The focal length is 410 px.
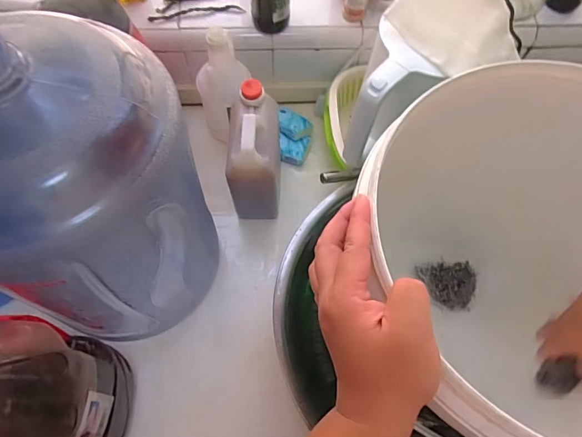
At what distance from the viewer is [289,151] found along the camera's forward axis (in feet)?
2.39

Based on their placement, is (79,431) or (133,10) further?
(133,10)

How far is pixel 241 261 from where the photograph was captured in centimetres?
66.2

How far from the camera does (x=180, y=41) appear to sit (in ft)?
2.25

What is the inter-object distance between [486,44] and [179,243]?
1.426ft

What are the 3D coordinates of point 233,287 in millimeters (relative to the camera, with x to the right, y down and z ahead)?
(-90, 108, 634)

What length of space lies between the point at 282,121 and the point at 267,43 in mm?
132

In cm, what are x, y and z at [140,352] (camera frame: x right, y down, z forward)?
(-22.2, 19.7, 59.9)

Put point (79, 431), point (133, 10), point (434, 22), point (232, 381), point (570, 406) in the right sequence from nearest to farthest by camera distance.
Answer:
point (79, 431) → point (570, 406) → point (434, 22) → point (232, 381) → point (133, 10)

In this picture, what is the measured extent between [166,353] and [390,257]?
1.221 feet

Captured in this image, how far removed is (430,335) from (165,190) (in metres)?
0.25

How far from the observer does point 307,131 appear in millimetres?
732

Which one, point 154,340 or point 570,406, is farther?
point 154,340

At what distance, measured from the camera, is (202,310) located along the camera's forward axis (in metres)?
0.61

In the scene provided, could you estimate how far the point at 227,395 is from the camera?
57.4cm

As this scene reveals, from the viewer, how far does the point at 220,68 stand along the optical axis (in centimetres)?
59.4

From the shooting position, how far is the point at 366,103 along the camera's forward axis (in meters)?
0.48

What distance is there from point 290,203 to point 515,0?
21.27 inches

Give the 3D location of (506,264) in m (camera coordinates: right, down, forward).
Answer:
(0.311, 0.067, 0.585)

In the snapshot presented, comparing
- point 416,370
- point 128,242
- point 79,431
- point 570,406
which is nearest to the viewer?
point 416,370

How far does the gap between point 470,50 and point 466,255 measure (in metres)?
0.29

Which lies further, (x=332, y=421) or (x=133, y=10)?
(x=133, y=10)

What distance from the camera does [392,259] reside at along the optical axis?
0.65 meters
